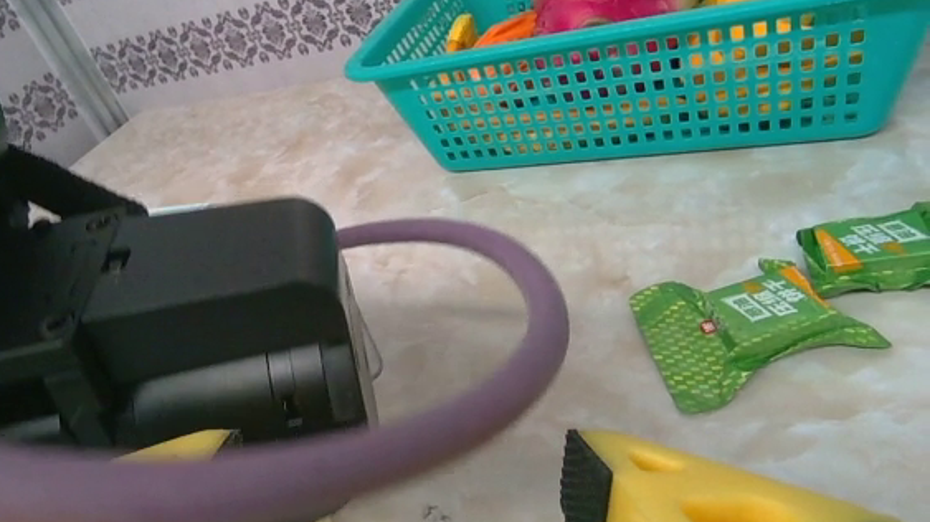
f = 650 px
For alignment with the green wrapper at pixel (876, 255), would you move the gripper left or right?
right

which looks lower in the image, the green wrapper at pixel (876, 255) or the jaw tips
the jaw tips

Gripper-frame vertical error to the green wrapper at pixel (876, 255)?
6.3 centimeters down

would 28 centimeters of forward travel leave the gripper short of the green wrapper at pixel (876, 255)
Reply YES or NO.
NO

